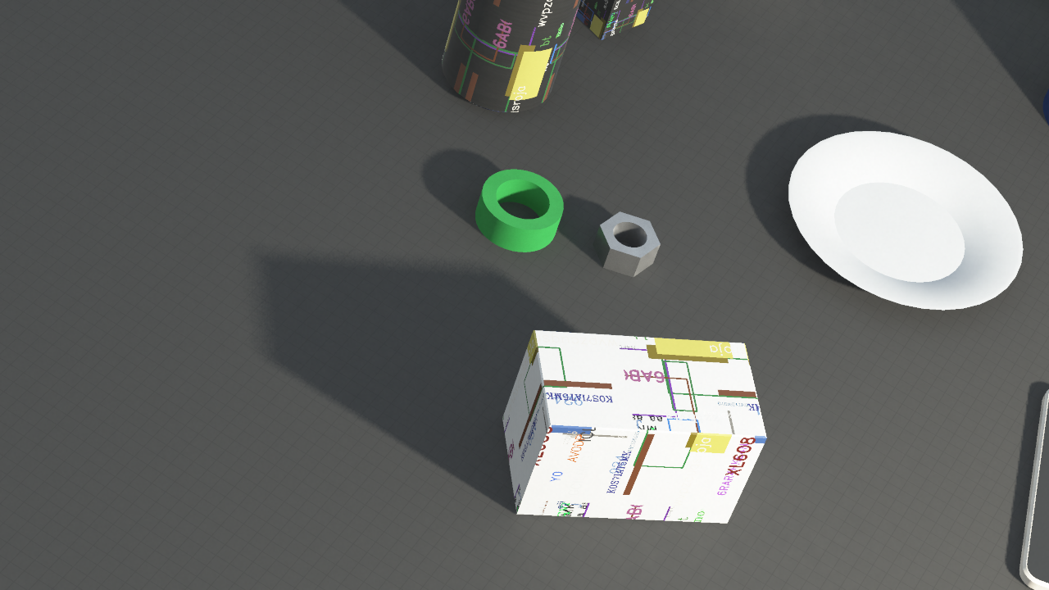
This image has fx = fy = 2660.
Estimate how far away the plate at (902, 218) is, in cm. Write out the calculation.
Real size ≈ 14.8 cm
Edges: (794, 169), (1017, 272)
Apparent size = √((1017 − 794)² + (272 − 169)²) = 246 px
Depth = focal length × real size / apparent size = 2660 × 14.8 / 246 = 160.0 cm
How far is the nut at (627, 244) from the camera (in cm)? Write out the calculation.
Real size ≈ 3.6 cm
Edges: (597, 234), (656, 254)
Apparent size = √((656 − 597)² + (254 − 234)²) = 62 px
Depth = focal length × real size / apparent size = 2660 × 3.6 / 62 = 154.5 cm
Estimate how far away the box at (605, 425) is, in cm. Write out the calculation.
Real size ≈ 14.5 cm
Edges: (503, 421), (765, 432)
Apparent size = √((765 − 503)² + (432 − 421)²) = 262 px
Depth = focal length × real size / apparent size = 2660 × 14.5 / 262 = 147.2 cm
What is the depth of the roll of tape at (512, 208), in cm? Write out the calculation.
Real size ≈ 4.8 cm
Edges: (479, 197), (558, 223)
Apparent size = √((558 − 479)² + (223 − 197)²) = 83 px
Depth = focal length × real size / apparent size = 2660 × 4.8 / 83 = 153.8 cm
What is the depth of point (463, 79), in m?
1.605
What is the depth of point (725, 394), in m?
1.401
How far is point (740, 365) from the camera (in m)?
1.417
